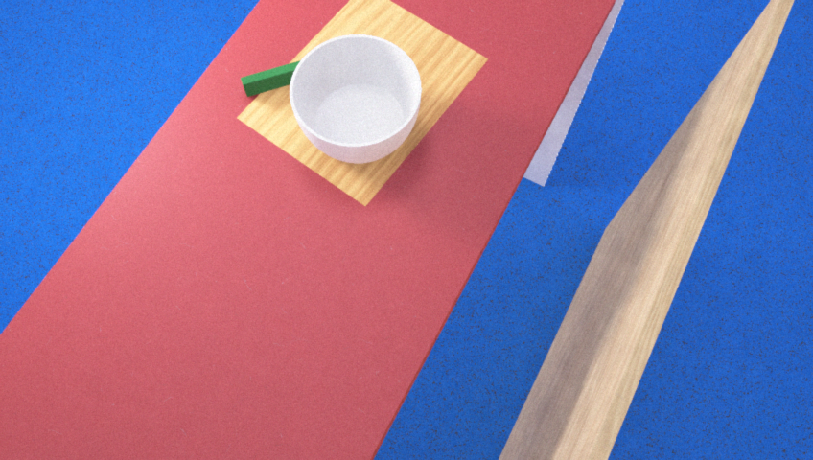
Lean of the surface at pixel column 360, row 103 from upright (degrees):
90
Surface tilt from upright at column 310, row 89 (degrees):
16
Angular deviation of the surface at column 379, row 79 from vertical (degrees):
26
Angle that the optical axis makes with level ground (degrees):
68
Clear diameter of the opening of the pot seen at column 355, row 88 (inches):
7.6
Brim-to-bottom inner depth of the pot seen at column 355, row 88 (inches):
3.8
